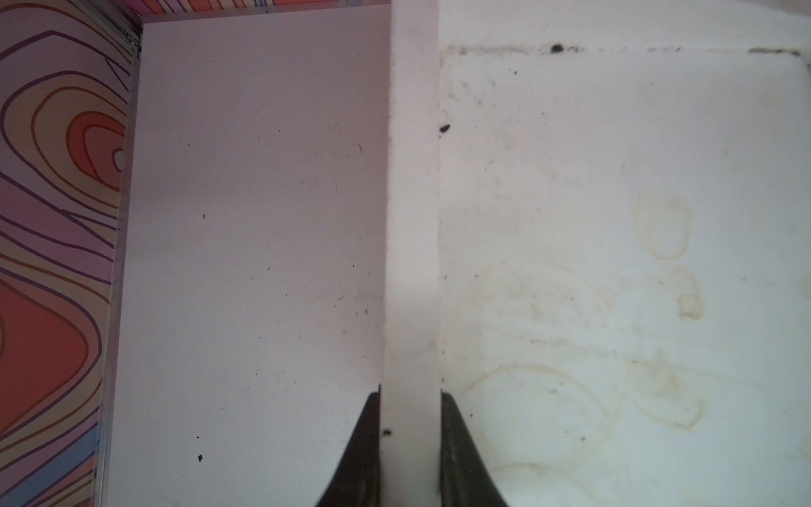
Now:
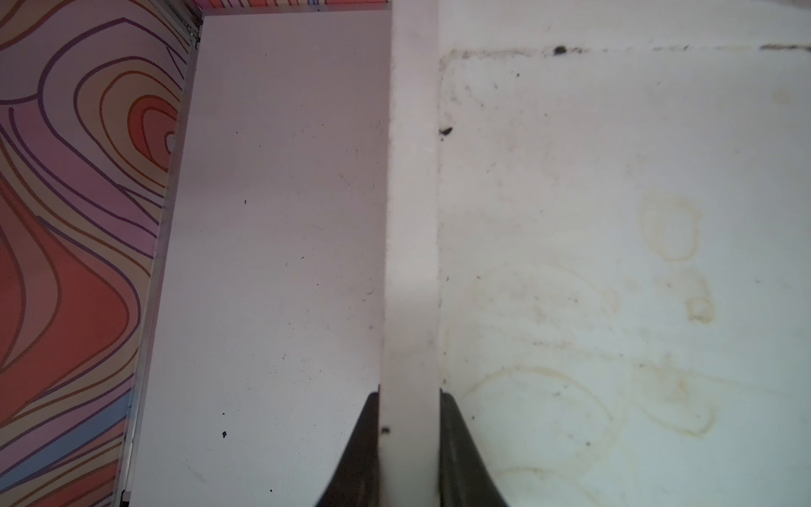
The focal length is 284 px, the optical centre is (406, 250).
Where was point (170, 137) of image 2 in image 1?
[118, 154]
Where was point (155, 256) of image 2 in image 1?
[112, 281]
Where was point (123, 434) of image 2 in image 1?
[93, 471]
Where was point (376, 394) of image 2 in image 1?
on the gripper
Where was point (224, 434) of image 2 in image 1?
[200, 457]
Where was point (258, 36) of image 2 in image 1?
[204, 42]
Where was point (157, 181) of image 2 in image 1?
[108, 202]
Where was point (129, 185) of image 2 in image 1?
[76, 209]
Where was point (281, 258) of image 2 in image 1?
[246, 272]
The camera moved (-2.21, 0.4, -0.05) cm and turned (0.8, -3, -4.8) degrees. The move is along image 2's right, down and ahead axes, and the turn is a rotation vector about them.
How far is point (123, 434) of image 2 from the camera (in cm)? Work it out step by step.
Same point in image 1: (93, 471)
Lens distortion: small, but non-square pixels can throw off triangulation
Depth ≈ 38.2 cm
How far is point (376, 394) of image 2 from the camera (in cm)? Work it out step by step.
Same point in image 1: it moves with the camera, so can't triangulate
Depth ≈ 8.9 cm
